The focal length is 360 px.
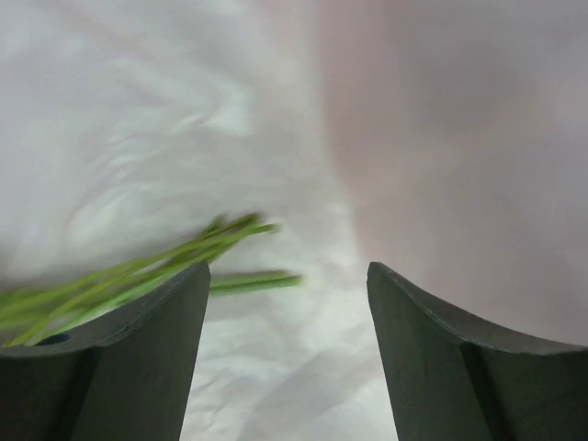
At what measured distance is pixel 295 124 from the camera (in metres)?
0.261

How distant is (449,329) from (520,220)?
0.229m

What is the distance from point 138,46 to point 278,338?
0.784 ft

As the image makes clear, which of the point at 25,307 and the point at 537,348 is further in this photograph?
the point at 25,307

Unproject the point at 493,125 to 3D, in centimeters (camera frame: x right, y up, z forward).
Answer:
(14.7, 7.0, 25.9)

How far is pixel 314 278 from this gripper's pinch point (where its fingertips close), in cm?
12.3

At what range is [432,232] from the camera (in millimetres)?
265

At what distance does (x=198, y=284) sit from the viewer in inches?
5.27

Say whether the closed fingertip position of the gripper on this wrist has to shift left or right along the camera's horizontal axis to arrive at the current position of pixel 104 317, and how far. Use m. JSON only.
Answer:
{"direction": "left", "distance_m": 0.046}

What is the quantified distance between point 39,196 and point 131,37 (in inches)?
5.38

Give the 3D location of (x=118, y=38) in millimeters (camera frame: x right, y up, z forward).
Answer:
(-126, 133, 258)

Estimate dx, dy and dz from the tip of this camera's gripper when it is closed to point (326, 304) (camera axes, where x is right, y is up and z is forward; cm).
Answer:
(2.8, -4.2, 12.1)

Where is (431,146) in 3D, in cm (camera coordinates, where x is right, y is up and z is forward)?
(10.1, 5.5, 26.1)

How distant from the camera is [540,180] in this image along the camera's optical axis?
261mm

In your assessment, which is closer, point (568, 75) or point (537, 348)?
point (537, 348)

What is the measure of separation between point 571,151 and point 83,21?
36.7 centimetres

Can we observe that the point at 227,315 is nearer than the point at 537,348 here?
No

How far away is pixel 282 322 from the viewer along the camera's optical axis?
27.1 centimetres

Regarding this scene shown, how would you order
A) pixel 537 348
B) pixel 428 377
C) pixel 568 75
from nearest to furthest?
pixel 537 348 < pixel 428 377 < pixel 568 75

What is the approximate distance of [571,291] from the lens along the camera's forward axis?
26.7 cm

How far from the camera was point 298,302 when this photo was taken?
10.63 inches

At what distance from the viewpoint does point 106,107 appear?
0.261 m

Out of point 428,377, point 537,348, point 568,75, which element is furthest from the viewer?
point 568,75

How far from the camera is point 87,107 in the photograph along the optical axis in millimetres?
262

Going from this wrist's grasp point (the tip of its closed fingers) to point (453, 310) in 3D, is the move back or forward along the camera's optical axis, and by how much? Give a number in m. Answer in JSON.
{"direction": "back", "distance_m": 0.056}

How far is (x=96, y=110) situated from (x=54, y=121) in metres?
0.032

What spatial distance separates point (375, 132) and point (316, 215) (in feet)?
0.242
